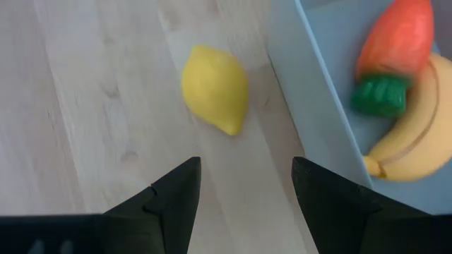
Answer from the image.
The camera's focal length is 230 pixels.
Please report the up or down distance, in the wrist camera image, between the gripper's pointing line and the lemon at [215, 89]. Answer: 3.1 cm up.
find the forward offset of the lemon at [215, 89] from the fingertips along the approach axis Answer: 4.0 cm.
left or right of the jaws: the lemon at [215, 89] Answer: Left.
